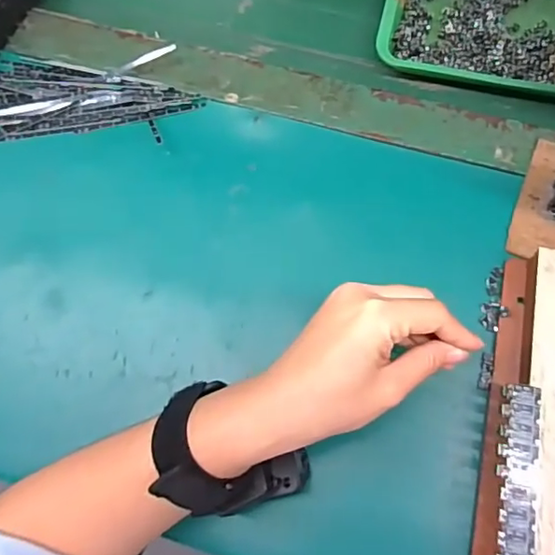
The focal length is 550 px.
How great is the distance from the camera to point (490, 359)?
36.2 cm

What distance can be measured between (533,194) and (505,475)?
19.9cm

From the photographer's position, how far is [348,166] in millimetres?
418

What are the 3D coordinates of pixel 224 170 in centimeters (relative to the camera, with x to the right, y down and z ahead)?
(-4.0, -8.6, 43.6)

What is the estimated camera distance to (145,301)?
420 millimetres

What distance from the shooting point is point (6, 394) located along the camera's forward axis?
41.2cm

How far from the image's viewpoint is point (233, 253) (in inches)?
16.26

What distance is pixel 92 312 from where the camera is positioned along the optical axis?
42.6cm

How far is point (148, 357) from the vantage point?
1.332ft

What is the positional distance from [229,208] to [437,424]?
0.216 metres

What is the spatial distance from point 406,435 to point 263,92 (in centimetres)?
28.9

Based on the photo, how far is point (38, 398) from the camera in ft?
1.340

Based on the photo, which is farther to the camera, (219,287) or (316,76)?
(316,76)

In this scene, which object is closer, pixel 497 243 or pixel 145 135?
pixel 497 243

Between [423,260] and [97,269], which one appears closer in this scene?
[423,260]

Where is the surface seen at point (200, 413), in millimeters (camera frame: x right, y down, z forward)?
(-38, 69, 306)

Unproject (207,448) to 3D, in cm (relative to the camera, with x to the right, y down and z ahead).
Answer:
(-3.3, 8.4, 29.6)

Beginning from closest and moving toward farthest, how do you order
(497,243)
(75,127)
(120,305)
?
(497,243) → (120,305) → (75,127)

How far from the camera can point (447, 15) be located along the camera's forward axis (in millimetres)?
438

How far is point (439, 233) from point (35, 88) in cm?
35.7

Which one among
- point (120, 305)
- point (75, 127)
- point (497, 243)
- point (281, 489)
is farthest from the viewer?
point (75, 127)

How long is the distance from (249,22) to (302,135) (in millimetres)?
133

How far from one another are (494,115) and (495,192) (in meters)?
0.070
